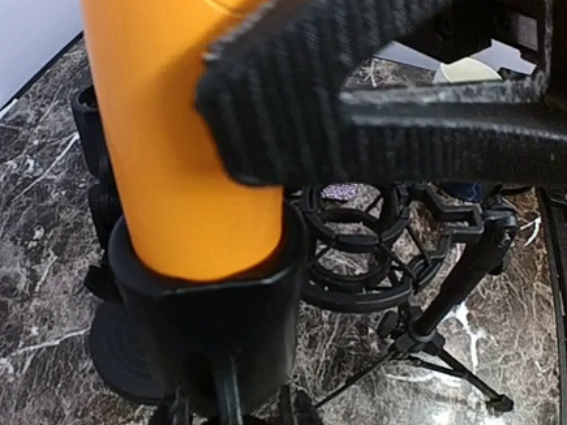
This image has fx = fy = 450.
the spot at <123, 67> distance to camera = 6.2 cm.
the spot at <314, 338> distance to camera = 37.2 cm.
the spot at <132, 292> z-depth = 8.7 cm.
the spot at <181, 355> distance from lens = 9.5 cm.
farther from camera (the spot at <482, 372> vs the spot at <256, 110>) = The spot at <482, 372>.
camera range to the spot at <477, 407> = 33.8 cm.
